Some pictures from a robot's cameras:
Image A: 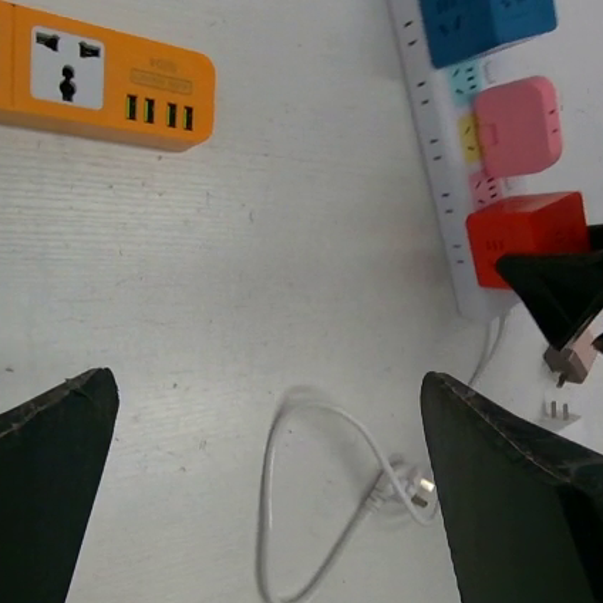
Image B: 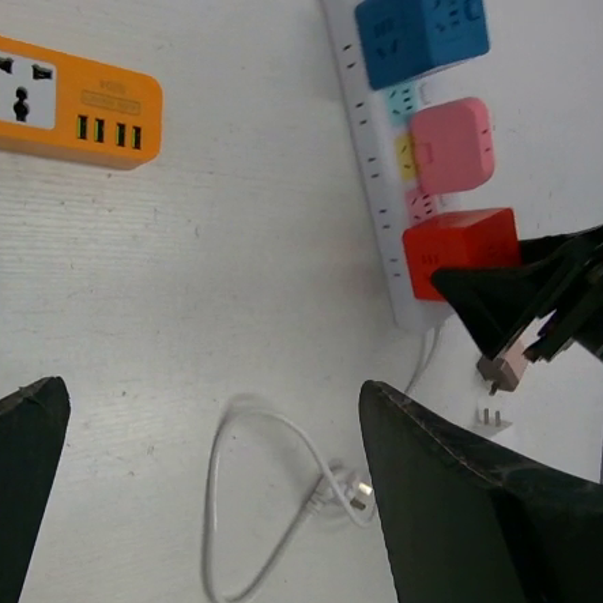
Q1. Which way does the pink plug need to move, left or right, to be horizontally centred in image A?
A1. Left.

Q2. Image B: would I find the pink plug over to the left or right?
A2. Right.

